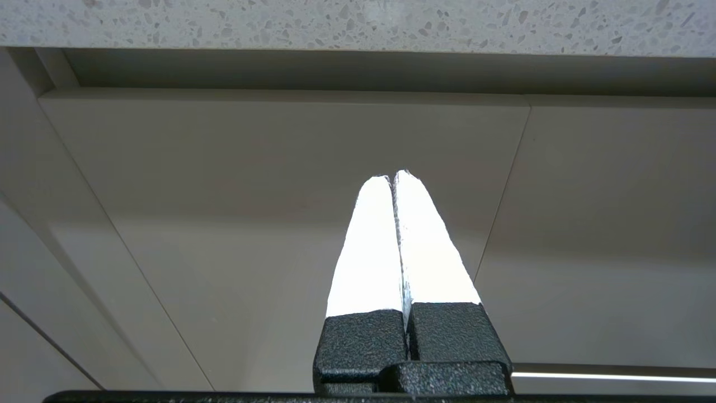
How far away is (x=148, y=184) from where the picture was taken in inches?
11.91

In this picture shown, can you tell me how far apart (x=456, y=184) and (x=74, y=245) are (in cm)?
34.0

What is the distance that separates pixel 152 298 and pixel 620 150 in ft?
1.520

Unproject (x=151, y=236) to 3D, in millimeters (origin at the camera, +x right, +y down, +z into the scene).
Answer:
(-196, 27, 342)

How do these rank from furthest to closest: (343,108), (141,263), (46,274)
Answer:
(141,263)
(46,274)
(343,108)

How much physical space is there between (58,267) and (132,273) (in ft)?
0.208

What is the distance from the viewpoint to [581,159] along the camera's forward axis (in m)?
0.282

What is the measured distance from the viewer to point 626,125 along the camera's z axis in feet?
0.904

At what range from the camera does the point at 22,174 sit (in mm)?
269

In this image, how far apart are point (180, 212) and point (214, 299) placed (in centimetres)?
12.2

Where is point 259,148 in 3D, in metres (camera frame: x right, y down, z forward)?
(-0.076, -0.046, 0.279)

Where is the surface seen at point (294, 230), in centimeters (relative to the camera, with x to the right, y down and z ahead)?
(-5.8, 2.1, 33.2)

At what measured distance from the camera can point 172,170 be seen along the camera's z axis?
11.51 inches

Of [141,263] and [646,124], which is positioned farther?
[141,263]

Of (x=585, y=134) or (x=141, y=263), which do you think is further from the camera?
(x=141, y=263)

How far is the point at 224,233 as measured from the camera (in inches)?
13.36

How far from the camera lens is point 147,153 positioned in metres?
0.283

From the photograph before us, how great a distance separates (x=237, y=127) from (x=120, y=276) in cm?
22.1

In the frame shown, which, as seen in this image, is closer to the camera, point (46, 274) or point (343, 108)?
point (343, 108)

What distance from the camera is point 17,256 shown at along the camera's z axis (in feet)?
0.914

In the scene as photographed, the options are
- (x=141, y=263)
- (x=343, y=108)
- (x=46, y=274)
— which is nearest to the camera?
(x=343, y=108)

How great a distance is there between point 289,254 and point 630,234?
12.19 inches

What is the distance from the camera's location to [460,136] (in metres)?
0.272
